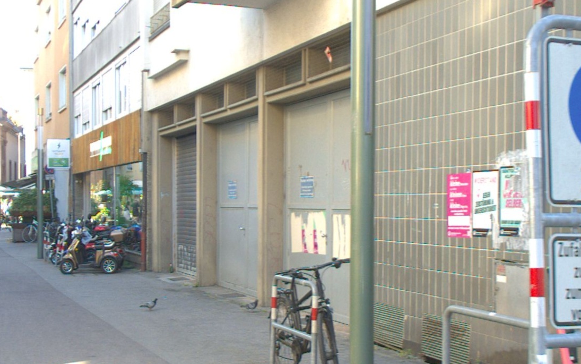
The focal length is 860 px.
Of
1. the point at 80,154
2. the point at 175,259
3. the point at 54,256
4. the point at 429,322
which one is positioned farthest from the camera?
the point at 80,154

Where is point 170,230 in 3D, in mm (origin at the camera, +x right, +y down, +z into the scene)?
(-2862, 1097, 20262)

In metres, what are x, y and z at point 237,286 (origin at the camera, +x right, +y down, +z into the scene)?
(-0.98, 1.86, 15.92)

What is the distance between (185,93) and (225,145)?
1.56 meters

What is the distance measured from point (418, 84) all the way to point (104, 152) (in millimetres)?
17563

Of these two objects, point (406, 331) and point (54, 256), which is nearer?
point (406, 331)

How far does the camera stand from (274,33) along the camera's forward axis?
13.0 meters

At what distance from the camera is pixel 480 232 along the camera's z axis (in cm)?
815

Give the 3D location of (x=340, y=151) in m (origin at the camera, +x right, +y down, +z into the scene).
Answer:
(0.69, -0.40, 12.00)

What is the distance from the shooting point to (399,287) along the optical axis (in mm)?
9569

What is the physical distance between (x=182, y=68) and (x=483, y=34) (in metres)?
10.5

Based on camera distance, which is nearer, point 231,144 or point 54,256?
point 231,144

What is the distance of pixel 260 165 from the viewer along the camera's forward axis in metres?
13.7

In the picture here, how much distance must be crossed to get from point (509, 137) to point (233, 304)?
24.1ft

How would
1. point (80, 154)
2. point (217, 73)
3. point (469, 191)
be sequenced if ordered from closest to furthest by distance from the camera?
point (469, 191)
point (217, 73)
point (80, 154)

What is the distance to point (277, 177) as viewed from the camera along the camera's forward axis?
45.0 feet

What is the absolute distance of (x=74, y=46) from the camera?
31.6 meters

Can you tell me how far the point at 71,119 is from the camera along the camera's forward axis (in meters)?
32.1

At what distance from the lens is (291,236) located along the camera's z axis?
13.6 metres

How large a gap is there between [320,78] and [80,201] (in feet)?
70.9

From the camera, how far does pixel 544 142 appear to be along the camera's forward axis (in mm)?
2856

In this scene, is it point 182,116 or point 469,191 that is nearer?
point 469,191

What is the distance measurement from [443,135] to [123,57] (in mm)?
15919
